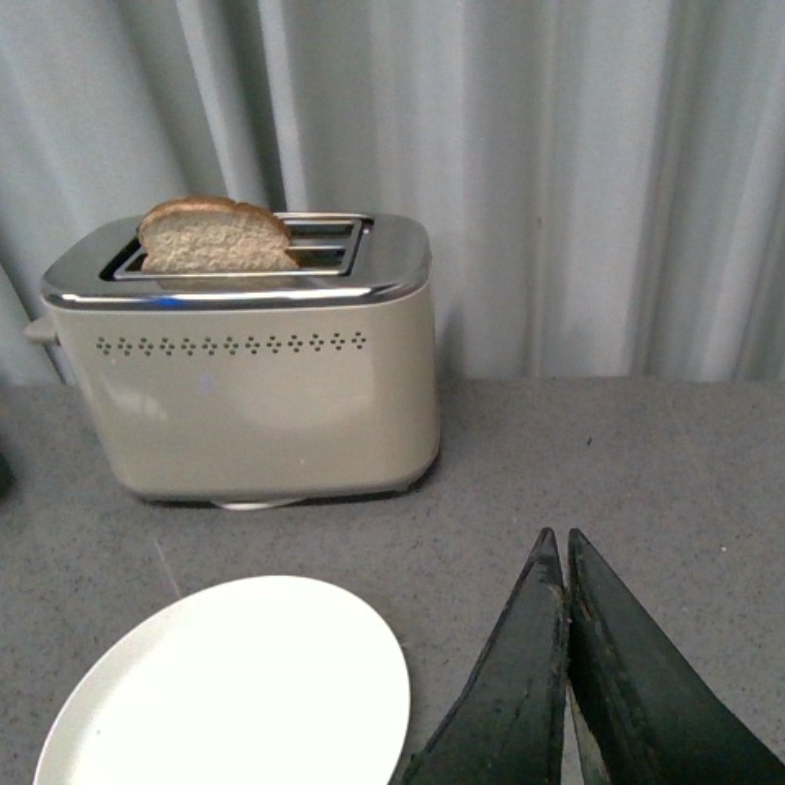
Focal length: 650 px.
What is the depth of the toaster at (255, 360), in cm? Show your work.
Physical span: about 24.0 cm
Edges: (71, 365), (434, 356)
Apparent span = sqrt((434 - 71)^2 + (365 - 356)^2) = 363 px
Depth = focal length * physical span / apparent span = 650 * 24.0 / 363 = 43.0 cm
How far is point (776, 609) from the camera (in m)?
0.42
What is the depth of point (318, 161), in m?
0.58
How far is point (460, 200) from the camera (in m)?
0.58
